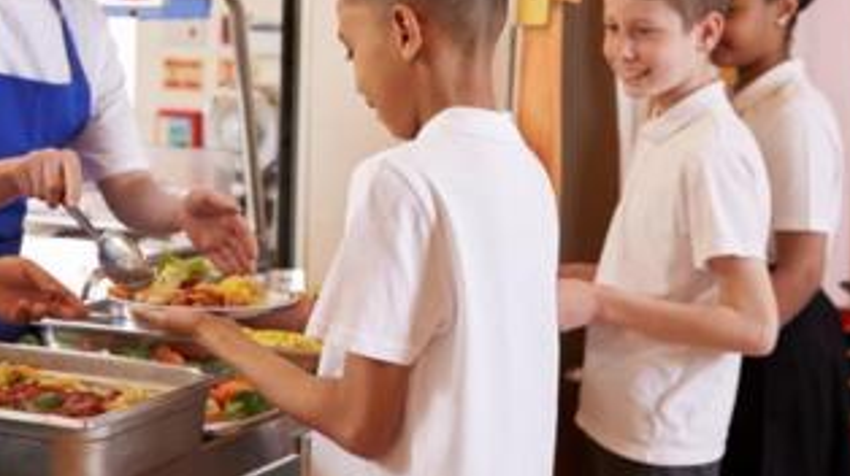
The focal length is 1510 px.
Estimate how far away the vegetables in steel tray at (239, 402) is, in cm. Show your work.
Edges: (206, 405), (272, 405)
Real size ~ 7.3 cm
Size in pixels = 272 - 206 = 66 px
Depth = focal length * real size / size in pixels = 1510 * 7.3 / 66 = 167.0 cm
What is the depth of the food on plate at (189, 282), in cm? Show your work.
Edges: (114, 285), (265, 295)
Real size ~ 20.6 cm
Size in pixels = sqrt((265 - 114)**2 + (295 - 285)**2) = 151 px
Depth = focal length * real size / size in pixels = 1510 * 20.6 / 151 = 206.0 cm
